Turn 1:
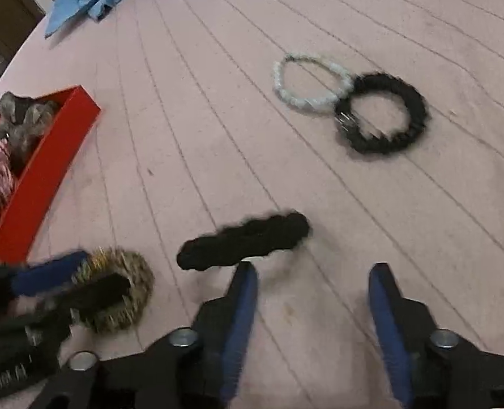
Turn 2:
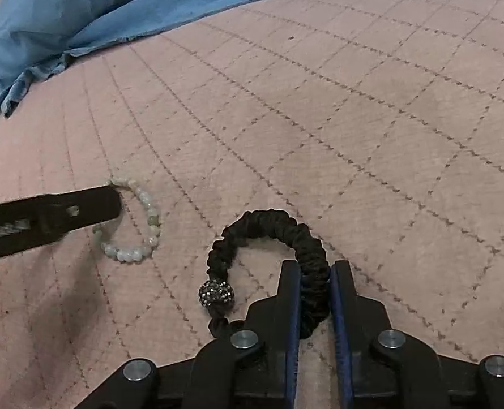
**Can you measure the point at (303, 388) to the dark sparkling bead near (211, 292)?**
The 3D distance between the point at (303, 388) and the dark sparkling bead near (211, 292) comes to 51 millimeters.

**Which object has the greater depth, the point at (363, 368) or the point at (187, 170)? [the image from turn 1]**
Of the point at (363, 368) and the point at (187, 170), the one farther from the camera is the point at (187, 170).

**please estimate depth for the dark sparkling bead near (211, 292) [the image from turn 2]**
In camera coordinates, the dark sparkling bead near (211, 292) has a depth of 133 millimeters.

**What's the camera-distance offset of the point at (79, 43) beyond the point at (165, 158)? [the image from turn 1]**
The point at (79, 43) is farther from the camera than the point at (165, 158) by 237 millimeters.

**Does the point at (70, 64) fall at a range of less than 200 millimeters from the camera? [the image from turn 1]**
no

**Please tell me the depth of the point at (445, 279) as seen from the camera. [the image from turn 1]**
Along the camera's viewing axis, the point at (445, 279) is 123 millimeters out.

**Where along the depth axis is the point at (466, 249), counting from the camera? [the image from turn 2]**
The estimated depth of the point at (466, 249) from the camera is 102 millimeters.

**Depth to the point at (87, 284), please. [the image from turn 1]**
Measured from the camera, the point at (87, 284) is 159 millimeters away.

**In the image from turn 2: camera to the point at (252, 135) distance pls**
The z-distance from the camera to the point at (252, 135) is 181 millimeters.

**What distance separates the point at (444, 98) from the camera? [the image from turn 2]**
The z-distance from the camera to the point at (444, 98) is 140 millimeters.

